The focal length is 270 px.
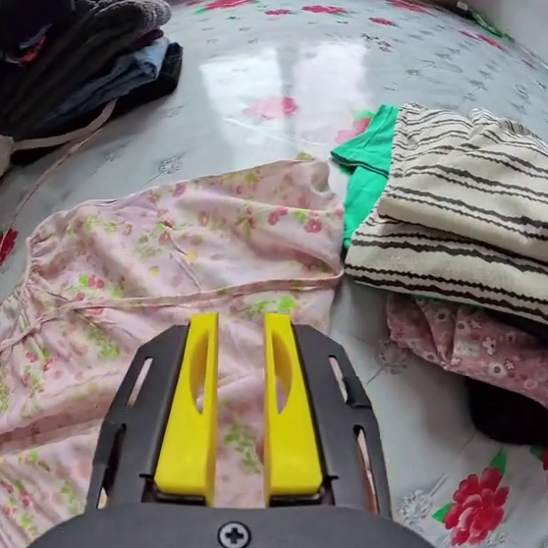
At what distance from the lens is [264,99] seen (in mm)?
394

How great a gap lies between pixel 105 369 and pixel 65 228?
20.1 cm

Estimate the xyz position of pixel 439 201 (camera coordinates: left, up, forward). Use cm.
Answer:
(-11.5, 5.3, 17.6)

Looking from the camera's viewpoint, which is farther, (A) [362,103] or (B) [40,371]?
(A) [362,103]

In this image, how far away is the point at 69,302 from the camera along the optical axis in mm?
236

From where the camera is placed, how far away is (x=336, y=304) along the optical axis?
0.792 feet

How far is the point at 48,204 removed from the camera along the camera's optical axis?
1.086 feet

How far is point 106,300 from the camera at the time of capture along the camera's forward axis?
23.9 cm

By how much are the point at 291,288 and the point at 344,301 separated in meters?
0.050

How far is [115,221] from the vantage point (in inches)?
11.47

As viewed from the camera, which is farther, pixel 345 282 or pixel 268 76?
pixel 268 76

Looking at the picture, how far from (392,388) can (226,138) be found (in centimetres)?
34.7

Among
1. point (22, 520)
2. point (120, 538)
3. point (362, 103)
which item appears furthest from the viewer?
point (362, 103)

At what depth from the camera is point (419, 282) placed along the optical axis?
18.0cm

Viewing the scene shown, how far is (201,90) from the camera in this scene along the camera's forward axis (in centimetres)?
42.4

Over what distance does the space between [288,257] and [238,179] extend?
114 mm

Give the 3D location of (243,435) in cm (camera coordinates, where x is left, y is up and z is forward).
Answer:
(2.0, -12.2, 18.5)

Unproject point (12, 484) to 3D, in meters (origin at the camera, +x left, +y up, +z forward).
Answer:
(0.275, -0.217, 0.144)

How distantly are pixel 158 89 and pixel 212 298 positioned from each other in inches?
16.47

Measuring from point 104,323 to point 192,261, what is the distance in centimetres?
10.6

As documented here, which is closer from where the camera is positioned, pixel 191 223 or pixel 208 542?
pixel 208 542

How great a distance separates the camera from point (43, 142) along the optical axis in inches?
14.91

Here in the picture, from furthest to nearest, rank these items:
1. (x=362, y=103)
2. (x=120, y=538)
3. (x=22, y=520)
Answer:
(x=362, y=103) > (x=22, y=520) > (x=120, y=538)
